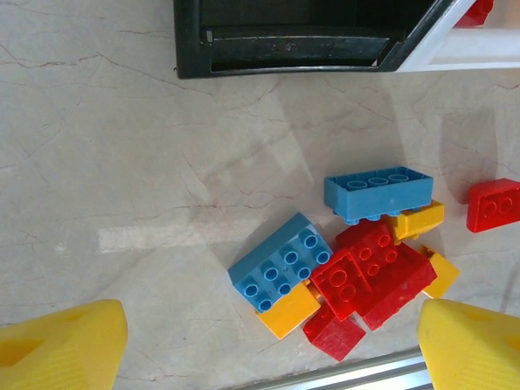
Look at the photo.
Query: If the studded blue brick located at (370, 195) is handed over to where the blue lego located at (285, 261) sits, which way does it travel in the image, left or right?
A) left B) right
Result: A) left
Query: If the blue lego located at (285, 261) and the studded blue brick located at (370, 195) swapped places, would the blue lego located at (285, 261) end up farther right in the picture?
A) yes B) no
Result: A) yes
